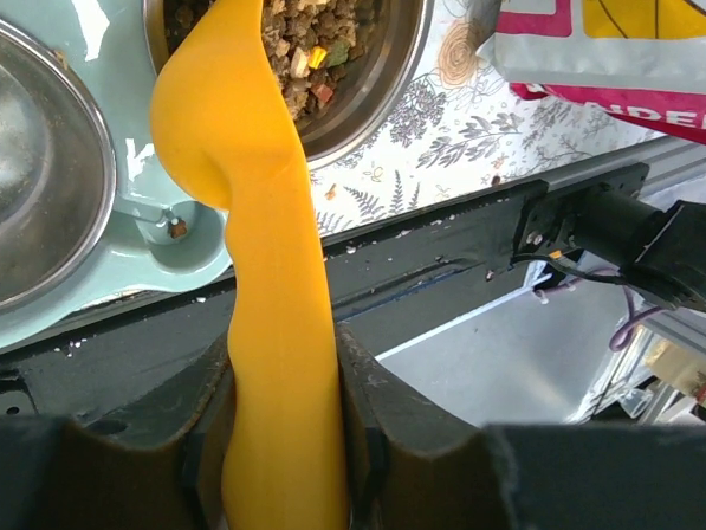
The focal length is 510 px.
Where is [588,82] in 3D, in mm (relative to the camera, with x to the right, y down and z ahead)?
(128, -100, 293)

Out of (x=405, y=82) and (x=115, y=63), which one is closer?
(x=115, y=63)

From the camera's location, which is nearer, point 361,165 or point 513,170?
point 361,165

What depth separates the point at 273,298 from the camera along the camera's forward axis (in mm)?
111

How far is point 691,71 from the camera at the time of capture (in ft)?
0.83

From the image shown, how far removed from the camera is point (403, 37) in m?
0.24

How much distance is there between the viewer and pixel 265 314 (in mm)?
109

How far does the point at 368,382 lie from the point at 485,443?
5.9 cm

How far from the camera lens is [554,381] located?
2.544ft

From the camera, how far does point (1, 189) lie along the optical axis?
0.626ft

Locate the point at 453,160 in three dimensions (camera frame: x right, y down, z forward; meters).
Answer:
(0.073, -0.077, 0.386)

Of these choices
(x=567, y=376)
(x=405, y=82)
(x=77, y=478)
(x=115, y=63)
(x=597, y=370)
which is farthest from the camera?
(x=597, y=370)

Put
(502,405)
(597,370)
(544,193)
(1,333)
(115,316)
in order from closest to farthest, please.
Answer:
(1,333)
(115,316)
(544,193)
(502,405)
(597,370)

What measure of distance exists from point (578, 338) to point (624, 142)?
311 millimetres

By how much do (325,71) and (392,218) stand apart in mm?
166

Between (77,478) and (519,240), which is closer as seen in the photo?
(77,478)

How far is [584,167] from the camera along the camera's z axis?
20.24 inches

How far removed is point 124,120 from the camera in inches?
6.90

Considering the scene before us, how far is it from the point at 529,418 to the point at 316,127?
69.2 cm

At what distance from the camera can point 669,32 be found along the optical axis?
0.808ft

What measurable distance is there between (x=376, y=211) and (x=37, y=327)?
0.754ft

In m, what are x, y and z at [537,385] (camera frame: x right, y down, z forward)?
(0.256, 0.169, 0.741)

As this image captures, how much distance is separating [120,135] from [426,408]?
15.1cm
